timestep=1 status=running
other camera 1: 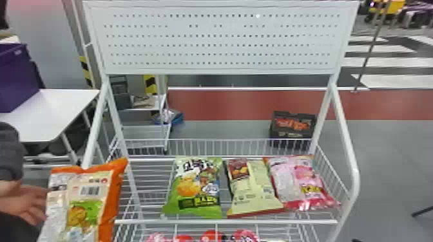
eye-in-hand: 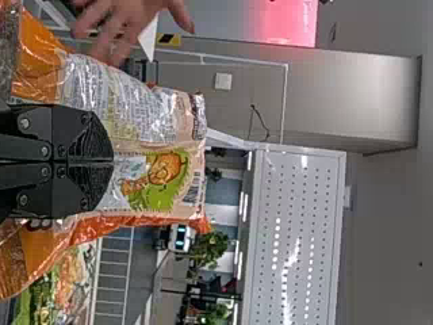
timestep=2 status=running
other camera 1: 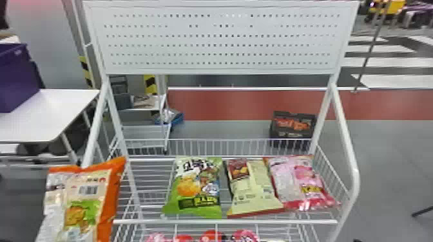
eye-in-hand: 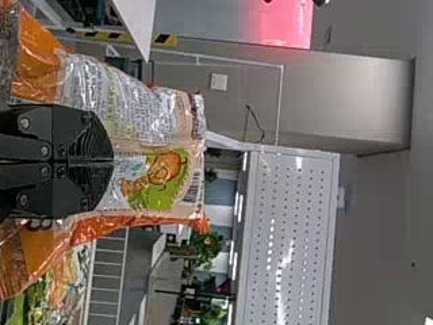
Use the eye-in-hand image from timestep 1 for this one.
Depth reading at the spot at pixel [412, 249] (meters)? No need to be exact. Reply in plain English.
I'd say 2.2 m.

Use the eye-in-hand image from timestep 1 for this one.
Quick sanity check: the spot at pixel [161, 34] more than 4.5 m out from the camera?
no

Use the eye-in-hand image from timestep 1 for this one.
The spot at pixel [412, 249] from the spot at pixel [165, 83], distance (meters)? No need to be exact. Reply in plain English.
I get 2.3 m.

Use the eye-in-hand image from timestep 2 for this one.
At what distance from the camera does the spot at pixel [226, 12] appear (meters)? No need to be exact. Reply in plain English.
I'd estimate 2.5 m.

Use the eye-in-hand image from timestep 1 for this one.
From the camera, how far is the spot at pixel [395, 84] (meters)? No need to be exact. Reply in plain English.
About 2.3 m from the camera.

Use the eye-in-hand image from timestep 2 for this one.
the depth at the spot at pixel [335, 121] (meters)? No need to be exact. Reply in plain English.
2.3 m from the camera.

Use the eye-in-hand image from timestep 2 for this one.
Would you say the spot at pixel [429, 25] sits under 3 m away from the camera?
yes

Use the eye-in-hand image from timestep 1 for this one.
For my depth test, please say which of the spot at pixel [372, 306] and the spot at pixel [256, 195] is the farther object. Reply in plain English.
The spot at pixel [372, 306] is farther.

